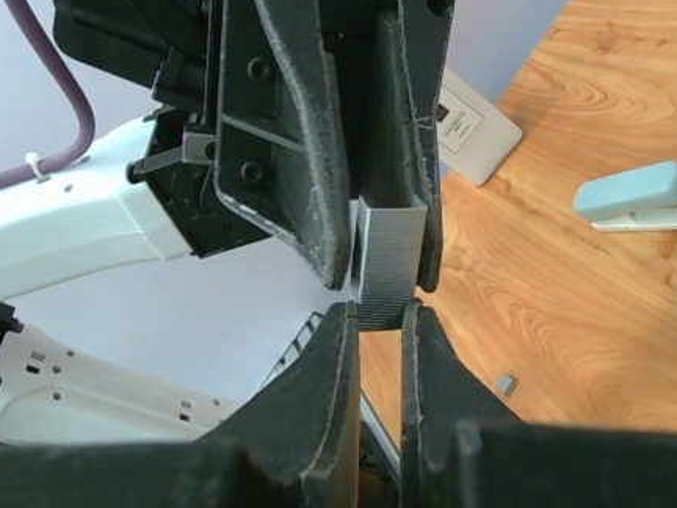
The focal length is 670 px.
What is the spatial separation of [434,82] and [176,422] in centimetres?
37.9

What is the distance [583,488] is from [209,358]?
839 mm

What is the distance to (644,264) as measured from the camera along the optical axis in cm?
49.0

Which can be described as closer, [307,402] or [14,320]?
[307,402]

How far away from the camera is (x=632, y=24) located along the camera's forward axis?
62.4 centimetres

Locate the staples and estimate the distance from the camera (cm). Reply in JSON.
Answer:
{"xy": [390, 261], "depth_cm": 14.3}

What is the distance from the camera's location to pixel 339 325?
0.418 ft

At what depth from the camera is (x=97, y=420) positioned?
1.480 ft

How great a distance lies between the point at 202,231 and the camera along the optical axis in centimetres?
32.7

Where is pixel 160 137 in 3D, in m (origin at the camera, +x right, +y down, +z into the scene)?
(-0.085, -0.056, 0.326)

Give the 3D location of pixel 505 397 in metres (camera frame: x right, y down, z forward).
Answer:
(0.136, 0.116, 0.541)

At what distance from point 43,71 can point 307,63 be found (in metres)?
0.59

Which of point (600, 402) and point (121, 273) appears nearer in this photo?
point (600, 402)

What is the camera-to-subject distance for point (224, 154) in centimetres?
19.7

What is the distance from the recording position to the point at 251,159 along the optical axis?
195 mm

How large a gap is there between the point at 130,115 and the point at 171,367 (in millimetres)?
312

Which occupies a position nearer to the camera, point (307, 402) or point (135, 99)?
point (307, 402)

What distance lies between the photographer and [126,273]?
0.77m
